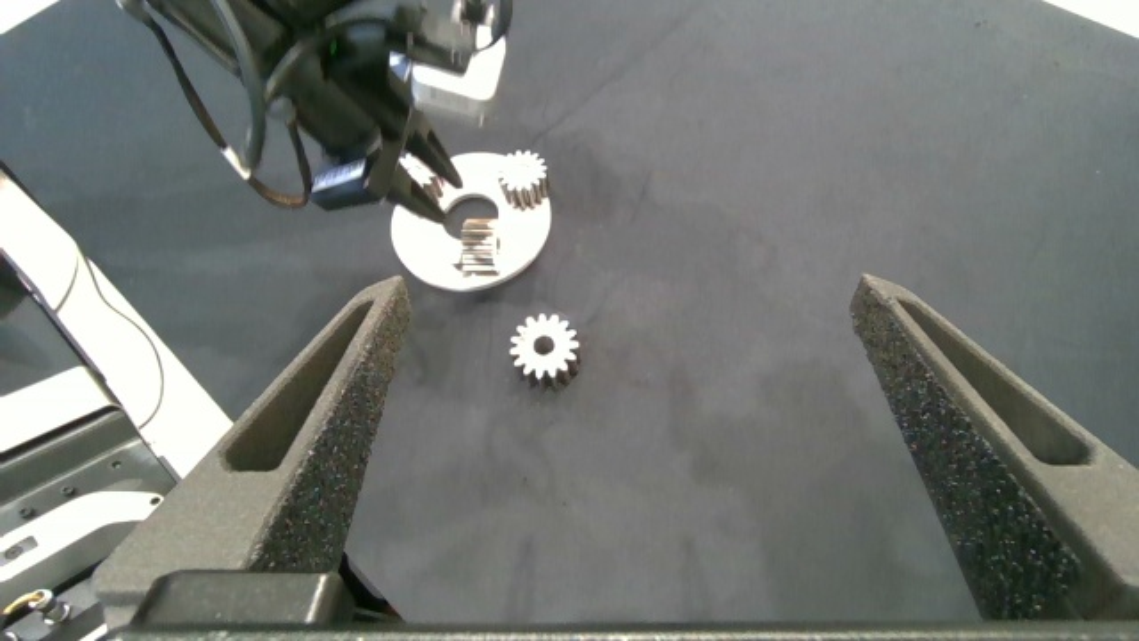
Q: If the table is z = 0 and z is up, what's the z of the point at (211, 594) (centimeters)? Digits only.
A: 35.3
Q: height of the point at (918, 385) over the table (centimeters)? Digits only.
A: 31.9
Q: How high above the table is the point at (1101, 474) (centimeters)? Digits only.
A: 33.9
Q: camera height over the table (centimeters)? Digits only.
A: 41.9
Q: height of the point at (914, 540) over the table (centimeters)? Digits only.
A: 0.0
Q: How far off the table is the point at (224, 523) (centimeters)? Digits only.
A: 34.8
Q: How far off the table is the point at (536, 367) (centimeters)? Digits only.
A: 1.5
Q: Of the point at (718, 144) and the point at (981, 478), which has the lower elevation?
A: point at (718, 144)
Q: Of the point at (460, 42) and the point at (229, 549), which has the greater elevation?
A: point at (229, 549)
